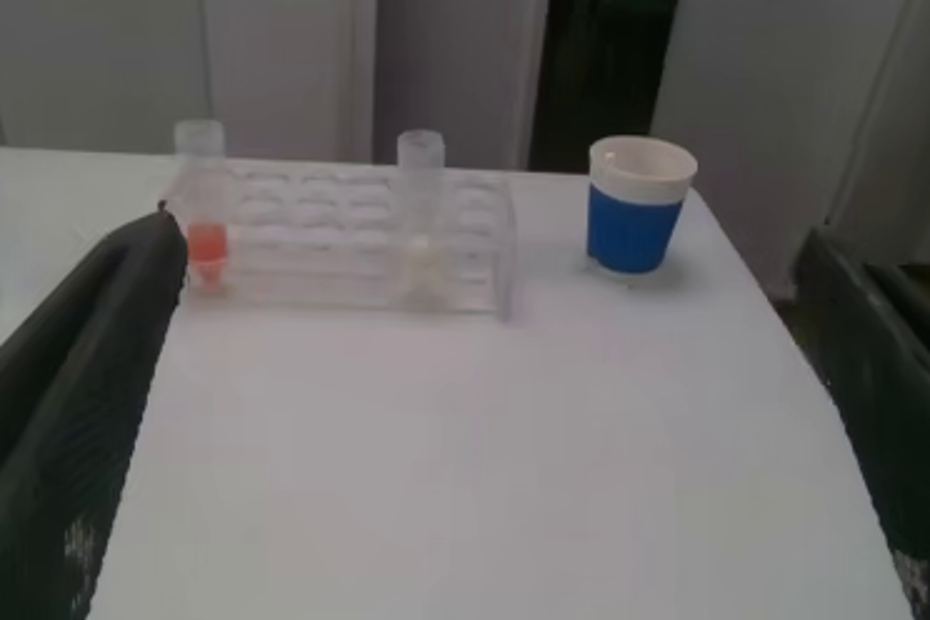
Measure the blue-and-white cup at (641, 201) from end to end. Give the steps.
Physical size ~ 10.1 cm
Endpoints: (639, 274), (644, 139)
Size in pixels = sqrt((644 - 639)**2 + (274 - 139)**2) = 135 px
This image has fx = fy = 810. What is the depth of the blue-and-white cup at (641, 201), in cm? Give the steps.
Depth = focal length * physical size / size in pixels = 810 * 10.1 / 135 = 60.6 cm
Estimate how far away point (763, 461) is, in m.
0.463
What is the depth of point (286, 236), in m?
0.556
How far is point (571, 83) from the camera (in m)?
2.205
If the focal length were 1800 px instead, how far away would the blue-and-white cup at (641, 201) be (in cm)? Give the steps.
Depth = focal length * physical size / size in pixels = 1800 * 10.1 / 135 = 134.7 cm
